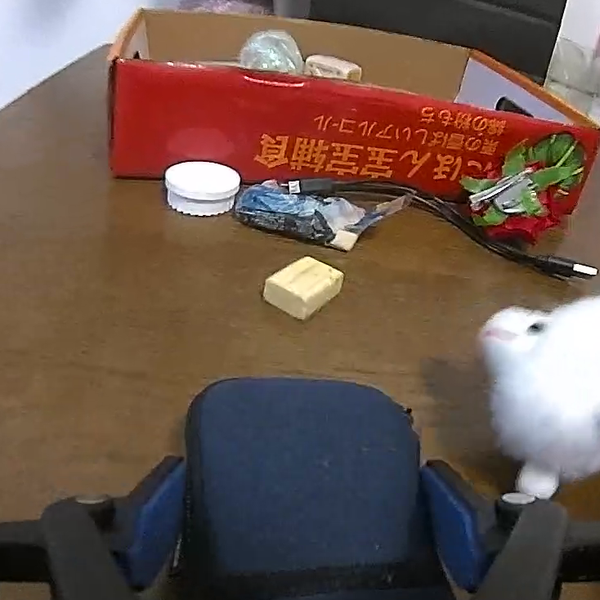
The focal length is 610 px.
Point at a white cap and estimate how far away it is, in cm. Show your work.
Location: (201, 188)
Opposite edges: (166, 188), (239, 188)
Apparent size = 239 - 166 = 73 px
Actual size: about 3.8 cm
Depth = focal length * actual size / apparent size = 610 * 3.8 / 73 = 31.8 cm
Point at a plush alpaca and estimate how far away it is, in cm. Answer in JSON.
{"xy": [587, 377], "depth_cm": 17.2}
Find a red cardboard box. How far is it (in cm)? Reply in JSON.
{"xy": [432, 114], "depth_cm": 34.2}
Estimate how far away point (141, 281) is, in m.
0.26
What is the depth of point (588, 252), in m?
0.37
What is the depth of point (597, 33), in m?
0.63
